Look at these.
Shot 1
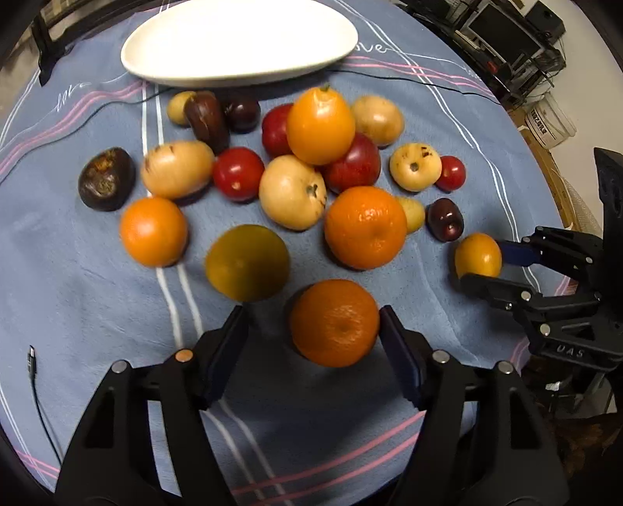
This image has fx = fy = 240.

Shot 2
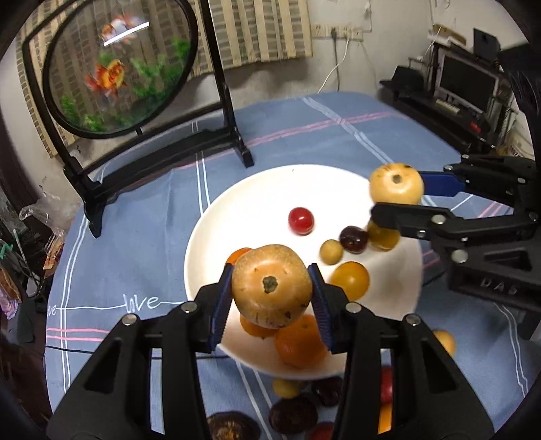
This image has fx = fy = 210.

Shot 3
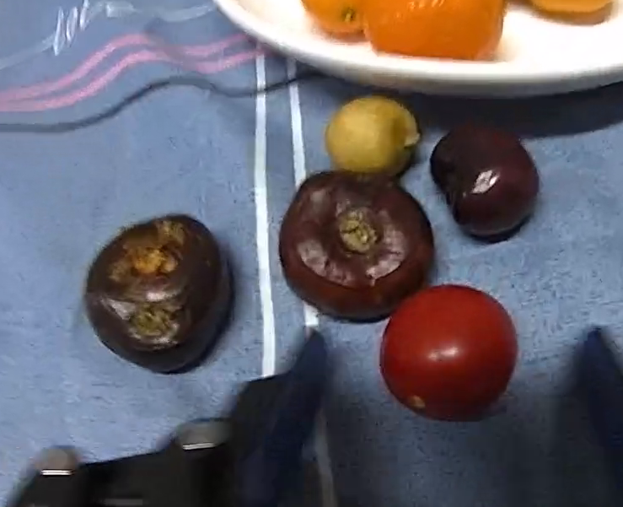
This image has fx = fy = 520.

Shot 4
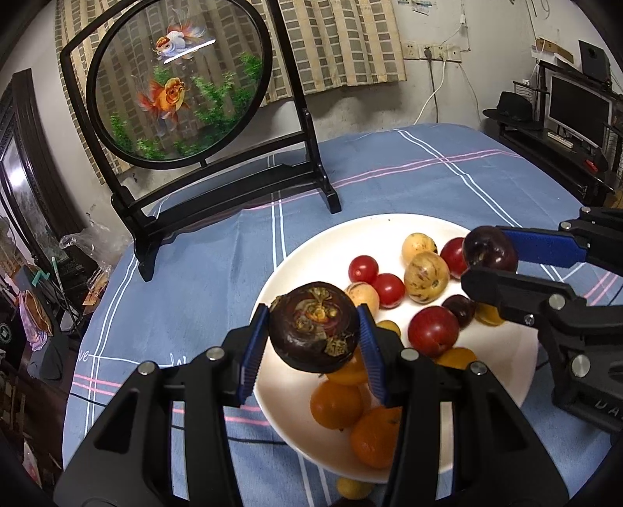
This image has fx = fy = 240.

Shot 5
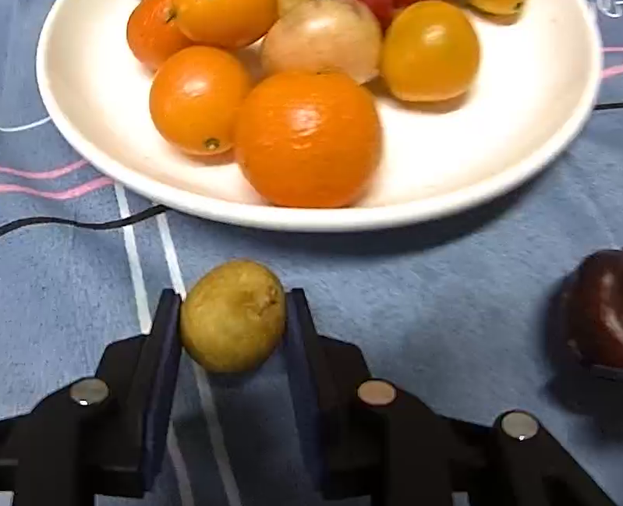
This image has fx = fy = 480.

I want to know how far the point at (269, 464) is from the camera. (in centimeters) About 12.8 centimetres from the camera.
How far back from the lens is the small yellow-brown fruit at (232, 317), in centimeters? Looks like 10.7 centimetres.
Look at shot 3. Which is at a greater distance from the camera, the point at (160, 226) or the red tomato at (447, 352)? The point at (160, 226) lies farther out.
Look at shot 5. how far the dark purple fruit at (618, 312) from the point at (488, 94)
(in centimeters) They're about 11.1 centimetres apart.
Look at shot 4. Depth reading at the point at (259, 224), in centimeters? I'd estimate 37.0 centimetres.
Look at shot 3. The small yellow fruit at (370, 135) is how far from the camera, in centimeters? 14.7 centimetres.
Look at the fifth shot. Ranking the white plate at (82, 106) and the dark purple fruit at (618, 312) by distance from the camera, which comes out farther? It's the white plate.
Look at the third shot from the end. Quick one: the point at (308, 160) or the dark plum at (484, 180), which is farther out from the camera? I'd go with the point at (308, 160).
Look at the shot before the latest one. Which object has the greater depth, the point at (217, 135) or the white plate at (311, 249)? The point at (217, 135), I'd say.
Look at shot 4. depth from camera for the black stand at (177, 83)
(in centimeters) It's about 24.1 centimetres away.
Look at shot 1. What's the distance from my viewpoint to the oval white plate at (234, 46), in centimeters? I'd say 14.6 centimetres.
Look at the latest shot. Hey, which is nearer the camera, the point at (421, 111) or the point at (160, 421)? The point at (160, 421), by the look of it.
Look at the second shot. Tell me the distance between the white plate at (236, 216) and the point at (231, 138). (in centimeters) My estimate is 19.7 centimetres.
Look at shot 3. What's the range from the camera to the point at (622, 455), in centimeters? About 7.2 centimetres from the camera.
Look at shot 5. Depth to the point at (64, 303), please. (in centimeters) The depth is 14.7 centimetres.
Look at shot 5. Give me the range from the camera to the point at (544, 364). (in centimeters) Roughly 13.8 centimetres.
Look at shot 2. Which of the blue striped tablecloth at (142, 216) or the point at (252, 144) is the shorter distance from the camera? The blue striped tablecloth at (142, 216), I think.
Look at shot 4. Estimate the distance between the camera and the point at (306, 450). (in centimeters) Approximately 11.6 centimetres.
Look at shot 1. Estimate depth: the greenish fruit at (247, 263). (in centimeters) Somewhere near 10.3 centimetres.
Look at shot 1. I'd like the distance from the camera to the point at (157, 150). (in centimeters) It's 9.8 centimetres away.
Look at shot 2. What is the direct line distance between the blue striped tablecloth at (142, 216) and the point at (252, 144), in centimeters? approx 25.2 centimetres
